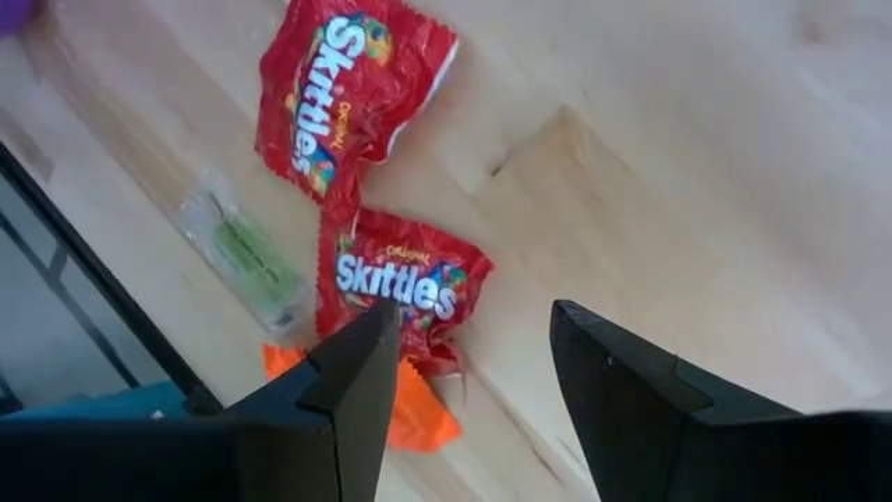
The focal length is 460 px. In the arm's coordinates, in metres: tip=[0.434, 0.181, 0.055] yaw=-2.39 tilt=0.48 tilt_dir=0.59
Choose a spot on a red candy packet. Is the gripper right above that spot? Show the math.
Red candy packet: at (360, 53)
Spot straight below the gripper: (548, 263)
Offset right in the image ~ -0.062 m
Offset up in the image ~ 0.069 m
Image right, in the arm's axes = (cos(yaw), sin(yaw)) = (cos(-2.39), sin(-2.39)) = (-0.731, -0.683)
Image up, in the arm's axes = (-sin(yaw), cos(yaw)) = (0.683, -0.731)
Move = offset right * image right + offset up * image up = -0.062 * (-0.731, -0.683) + 0.069 * (0.683, -0.731) = (0.092, -0.008) m
Goal = tip + move = (0.434, 0.181) + (0.092, -0.008) = (0.526, 0.173) m
Distance to move = sqrt(0.092**2 + (-0.008)**2) = 0.092 m
Lined up (within 0.02 m)? 0.092 >= 0.02, so no
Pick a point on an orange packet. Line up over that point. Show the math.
Orange packet: at (425, 427)
Spot straight below the gripper: (548, 263)
Offset right in the image ~ -0.040 m
Offset up in the image ~ -0.069 m
Image right, in the arm's axes = (cos(yaw), sin(yaw)) = (cos(-2.39), sin(-2.39)) = (-0.731, -0.683)
Image up, in the arm's axes = (-sin(yaw), cos(yaw)) = (0.683, -0.731)
Move = offset right * image right + offset up * image up = -0.040 * (-0.731, -0.683) + (-0.069) * (0.683, -0.731) = (-0.018, 0.078) m
Goal = tip + move = (0.434, 0.181) + (-0.018, 0.078) = (0.416, 0.259) m
Distance to move = sqrt((-0.018)**2 + 0.078**2) = 0.080 m
Lined up before the move (within 0.02 m)? 0.080 >= 0.02, so no
